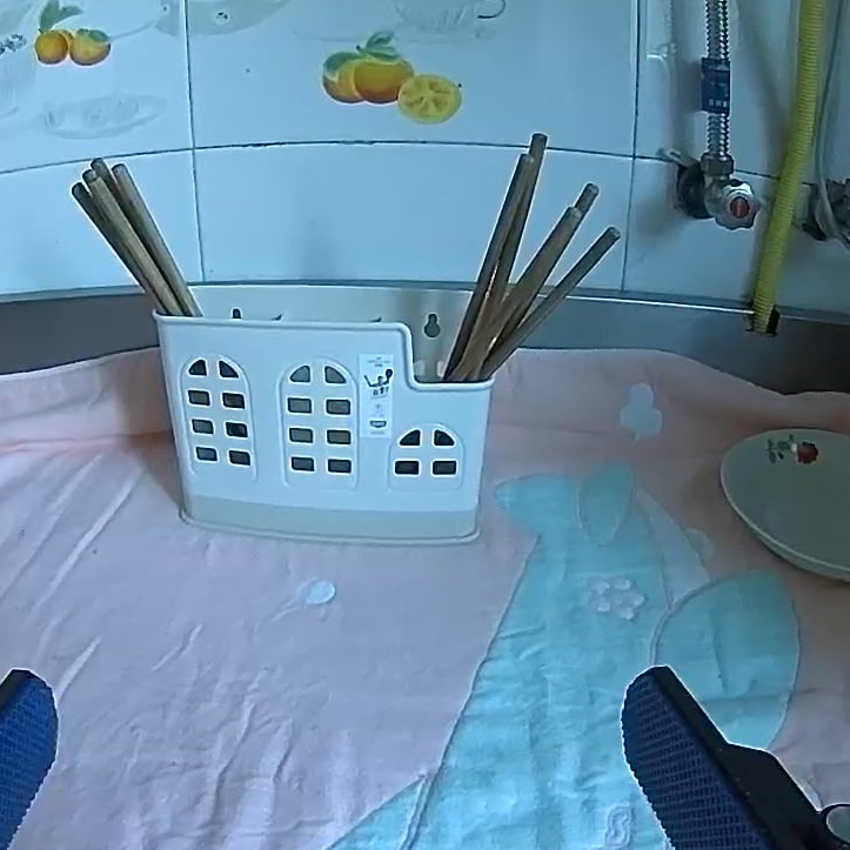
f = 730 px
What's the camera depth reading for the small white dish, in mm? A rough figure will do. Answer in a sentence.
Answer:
From the viewpoint of this photo, the small white dish is 427 mm away.
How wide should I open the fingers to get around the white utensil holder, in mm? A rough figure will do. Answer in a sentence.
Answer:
In reality, the white utensil holder is 187 mm wide.
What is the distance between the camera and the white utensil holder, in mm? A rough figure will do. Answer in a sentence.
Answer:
Measured from the camera, the white utensil holder is 411 mm away.
